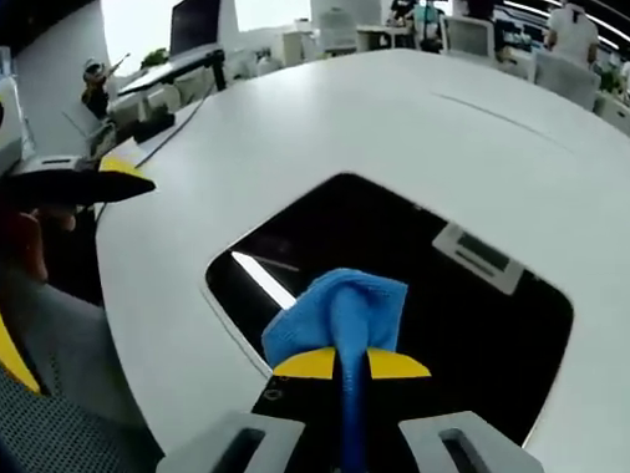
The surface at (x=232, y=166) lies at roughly 11.2 inches from the camera.
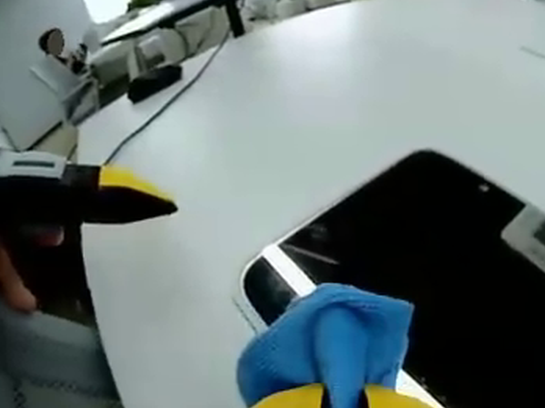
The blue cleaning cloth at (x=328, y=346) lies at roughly 4.4 inches from the camera.
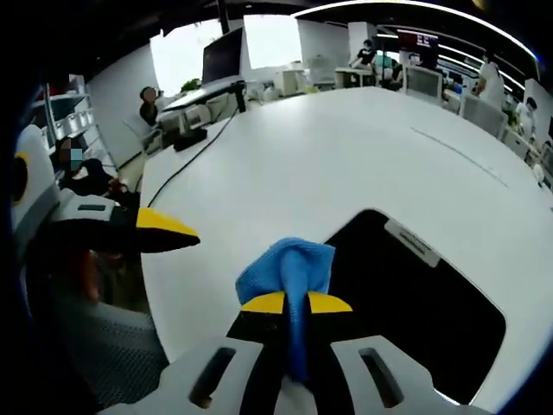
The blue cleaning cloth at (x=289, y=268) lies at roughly 4.7 inches from the camera.
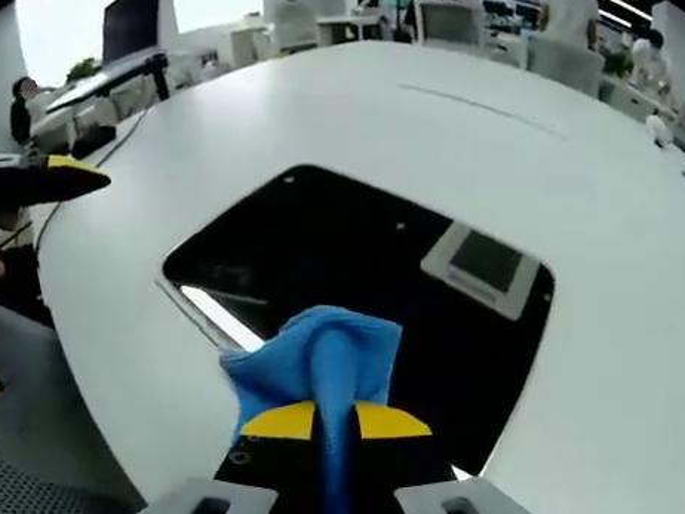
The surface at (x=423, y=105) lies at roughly 16.0 inches from the camera.
